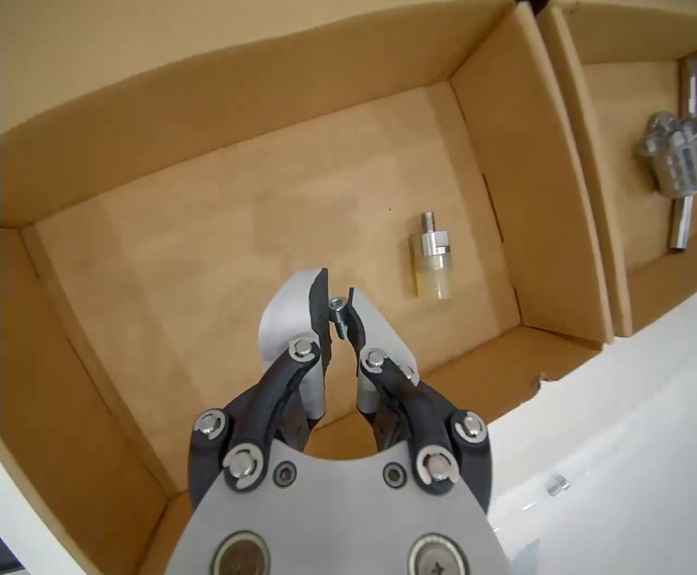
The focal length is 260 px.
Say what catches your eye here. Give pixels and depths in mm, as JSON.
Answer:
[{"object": "small silver bolt", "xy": [338, 317], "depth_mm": 128}, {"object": "cylindrical fitting", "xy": [432, 264], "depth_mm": 175}]

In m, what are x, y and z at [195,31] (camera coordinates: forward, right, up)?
(0.099, -0.059, 0.109)

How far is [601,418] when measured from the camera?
0.248 metres

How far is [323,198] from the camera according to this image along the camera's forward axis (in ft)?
0.571

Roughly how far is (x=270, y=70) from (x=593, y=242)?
7.71 inches

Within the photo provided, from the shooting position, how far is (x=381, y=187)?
18.1 centimetres

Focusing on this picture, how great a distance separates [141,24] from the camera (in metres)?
0.099

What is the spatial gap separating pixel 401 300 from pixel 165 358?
6.33 inches

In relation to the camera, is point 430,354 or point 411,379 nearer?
point 411,379

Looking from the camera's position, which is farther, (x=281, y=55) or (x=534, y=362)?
(x=534, y=362)

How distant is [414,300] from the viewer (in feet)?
0.631

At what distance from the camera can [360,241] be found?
0.181m

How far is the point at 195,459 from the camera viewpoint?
0.064 meters

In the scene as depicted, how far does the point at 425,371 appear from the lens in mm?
199

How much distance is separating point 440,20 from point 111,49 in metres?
0.154

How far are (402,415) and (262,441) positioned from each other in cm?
3.9

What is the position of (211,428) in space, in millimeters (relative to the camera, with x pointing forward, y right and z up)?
(70, -35, -37)

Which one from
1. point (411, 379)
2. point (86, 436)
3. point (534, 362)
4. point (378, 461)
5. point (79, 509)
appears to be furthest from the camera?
point (534, 362)
